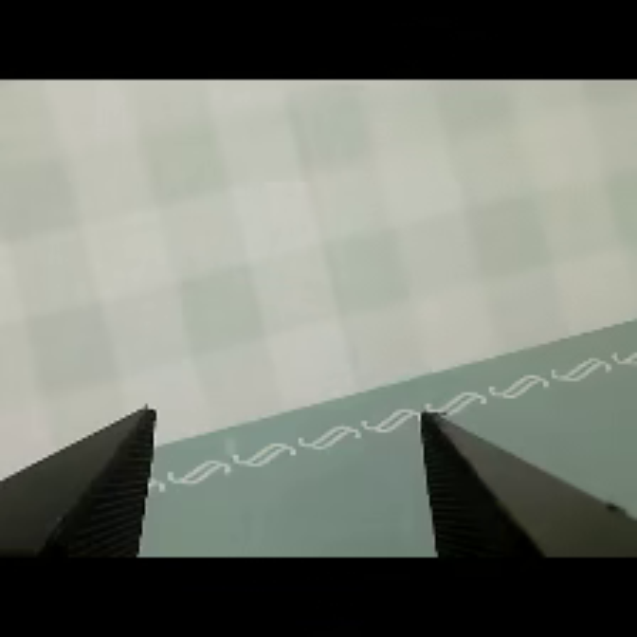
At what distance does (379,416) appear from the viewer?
353 millimetres

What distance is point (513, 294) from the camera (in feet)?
1.169

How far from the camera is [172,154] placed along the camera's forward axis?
13.65 inches

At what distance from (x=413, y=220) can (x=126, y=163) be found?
0.149m

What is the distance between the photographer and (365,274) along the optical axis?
0.352 metres

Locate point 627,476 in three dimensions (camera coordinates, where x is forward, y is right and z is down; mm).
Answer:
(360, 174, 77)

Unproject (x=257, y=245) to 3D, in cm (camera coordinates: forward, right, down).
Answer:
(34.9, -2.0, -4.3)

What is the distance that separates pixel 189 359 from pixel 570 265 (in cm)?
20.4

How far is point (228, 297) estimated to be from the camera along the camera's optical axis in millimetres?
348

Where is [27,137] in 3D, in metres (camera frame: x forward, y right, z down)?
(0.343, -0.135, -0.096)

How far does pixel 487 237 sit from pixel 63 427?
238mm

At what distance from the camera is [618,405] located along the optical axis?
0.360m

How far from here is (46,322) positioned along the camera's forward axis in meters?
0.343

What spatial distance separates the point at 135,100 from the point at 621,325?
27.8 centimetres

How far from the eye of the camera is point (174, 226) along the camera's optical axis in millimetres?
347

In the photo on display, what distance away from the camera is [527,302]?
35.7 centimetres

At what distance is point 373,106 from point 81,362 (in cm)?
19.9

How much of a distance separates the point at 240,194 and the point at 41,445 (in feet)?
0.529
